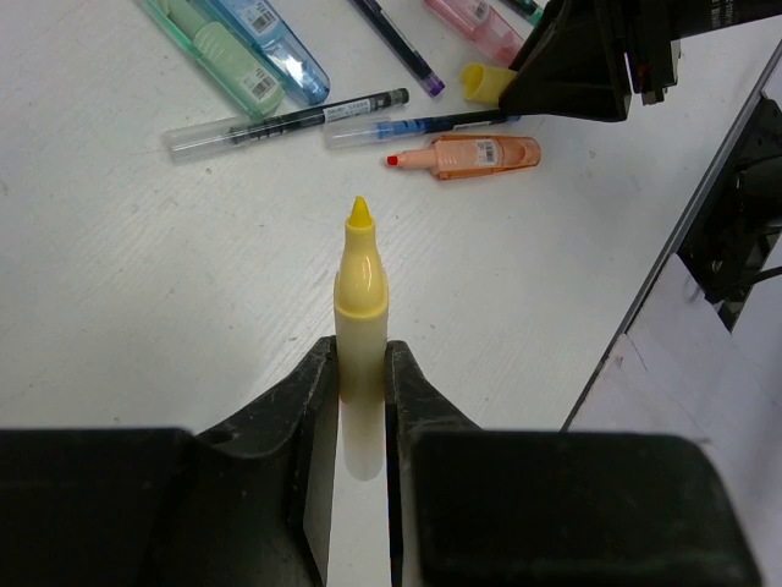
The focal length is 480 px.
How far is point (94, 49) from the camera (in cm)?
22.7
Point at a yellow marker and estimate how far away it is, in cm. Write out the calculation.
Location: (362, 281)
Edges: (336, 338), (386, 338)
Span in the image = 386 - 336 = 50 px
Actual span: about 1.3 cm
Distance = focal length * actual span / span in the image = 480 * 1.3 / 50 = 12.5 cm
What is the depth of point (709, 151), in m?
0.427
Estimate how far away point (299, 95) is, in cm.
26.4
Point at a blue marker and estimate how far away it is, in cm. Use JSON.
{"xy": [351, 133], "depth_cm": 27.1}
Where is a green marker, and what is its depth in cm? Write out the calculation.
Location: (240, 72)
Edges: (199, 63), (229, 33)
Span in the image = sqrt((229 - 199)^2 + (63 - 33)^2) = 42 px
Actual span: about 2.2 cm
Distance = focal length * actual span / span in the image = 480 * 2.2 / 42 = 25.1 cm
